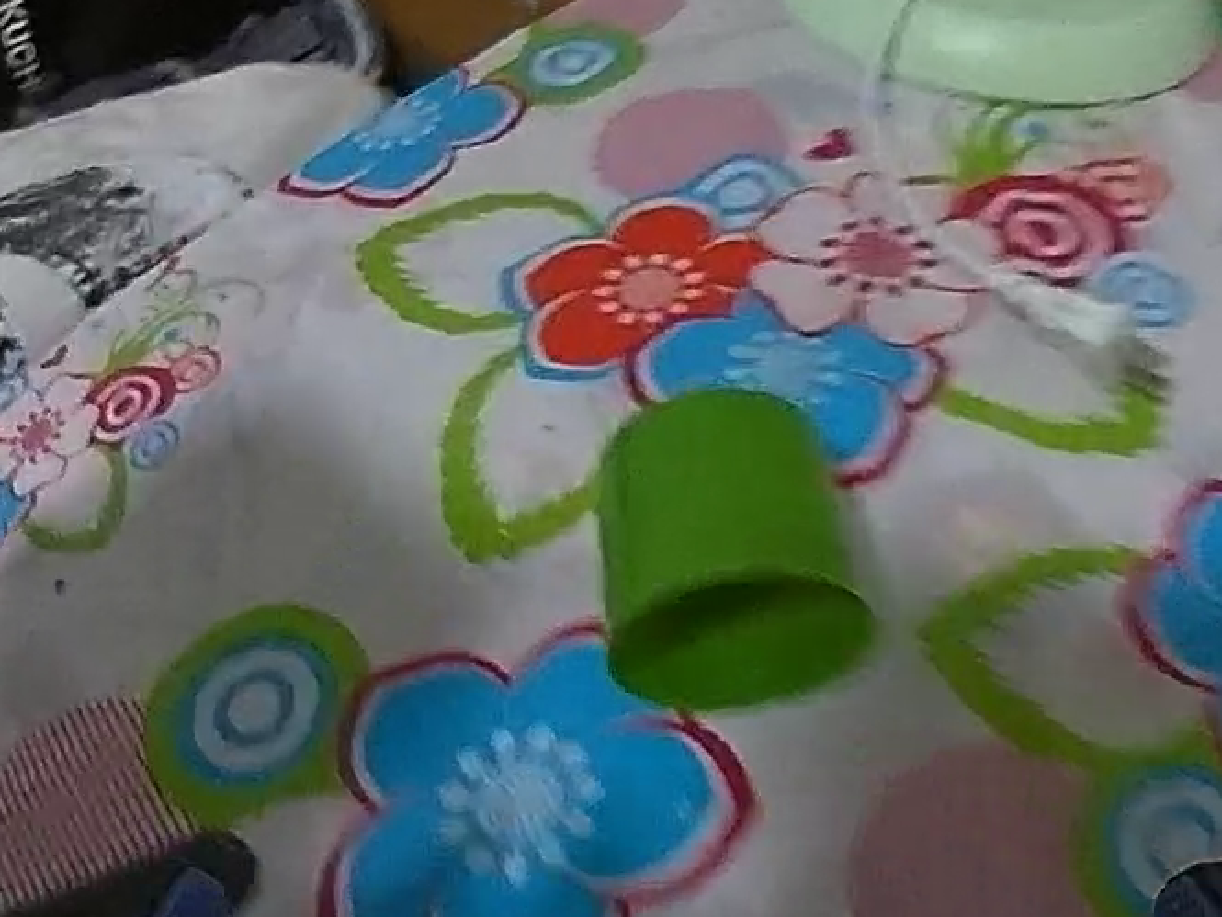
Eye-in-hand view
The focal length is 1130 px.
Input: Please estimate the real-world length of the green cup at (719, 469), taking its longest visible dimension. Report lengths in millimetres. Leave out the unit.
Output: 67
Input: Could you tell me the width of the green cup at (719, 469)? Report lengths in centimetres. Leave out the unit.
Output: 4.6
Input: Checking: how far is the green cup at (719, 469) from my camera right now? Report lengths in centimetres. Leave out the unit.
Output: 21.2
